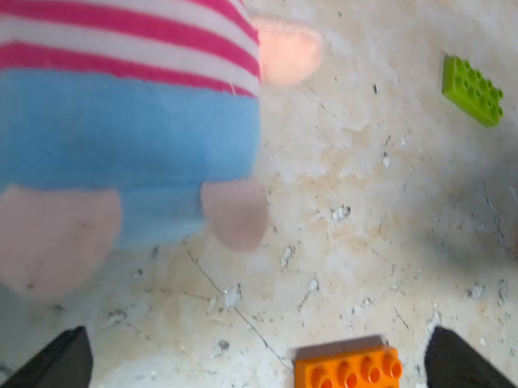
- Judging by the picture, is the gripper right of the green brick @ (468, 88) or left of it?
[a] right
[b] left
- b
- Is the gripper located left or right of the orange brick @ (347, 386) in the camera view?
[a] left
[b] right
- a
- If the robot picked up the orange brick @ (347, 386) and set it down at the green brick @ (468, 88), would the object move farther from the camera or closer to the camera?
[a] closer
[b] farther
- b
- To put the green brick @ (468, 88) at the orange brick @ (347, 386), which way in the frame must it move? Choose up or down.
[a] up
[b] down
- b
